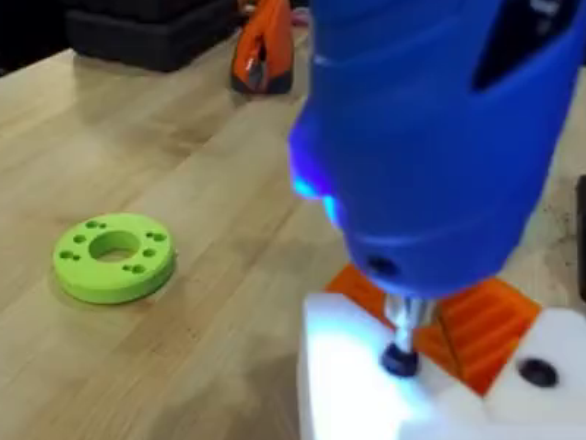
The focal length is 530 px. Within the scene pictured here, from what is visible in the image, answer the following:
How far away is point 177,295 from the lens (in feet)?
1.29

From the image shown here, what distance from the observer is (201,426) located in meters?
0.31

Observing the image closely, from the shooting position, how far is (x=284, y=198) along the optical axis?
50.6 cm

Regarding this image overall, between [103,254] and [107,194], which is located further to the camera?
[107,194]

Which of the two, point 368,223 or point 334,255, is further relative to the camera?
point 334,255

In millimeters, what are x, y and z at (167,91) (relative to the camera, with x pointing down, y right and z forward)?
(-165, -161, 687)

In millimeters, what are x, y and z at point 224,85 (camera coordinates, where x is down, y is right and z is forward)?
(-178, -91, 712)

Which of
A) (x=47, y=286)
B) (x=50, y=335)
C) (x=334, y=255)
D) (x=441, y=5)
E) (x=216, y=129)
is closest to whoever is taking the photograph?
(x=441, y=5)

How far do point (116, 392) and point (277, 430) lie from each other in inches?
4.01

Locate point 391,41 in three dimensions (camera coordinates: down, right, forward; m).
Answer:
(-0.032, 0.018, 0.096)

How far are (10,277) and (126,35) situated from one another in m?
0.43

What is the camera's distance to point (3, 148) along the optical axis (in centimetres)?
54.5

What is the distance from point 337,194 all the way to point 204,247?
33.3cm

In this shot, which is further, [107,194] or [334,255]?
[107,194]

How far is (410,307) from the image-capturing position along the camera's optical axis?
13.4cm

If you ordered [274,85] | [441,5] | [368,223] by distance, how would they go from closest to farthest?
[441,5]
[368,223]
[274,85]

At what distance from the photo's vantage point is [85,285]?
369mm

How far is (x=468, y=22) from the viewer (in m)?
0.09

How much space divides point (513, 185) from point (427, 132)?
0.96 inches

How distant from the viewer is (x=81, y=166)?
529mm

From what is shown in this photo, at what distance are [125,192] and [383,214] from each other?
0.42 metres

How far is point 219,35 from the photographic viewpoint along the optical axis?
0.83 meters

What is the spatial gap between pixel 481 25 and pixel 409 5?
0.01m
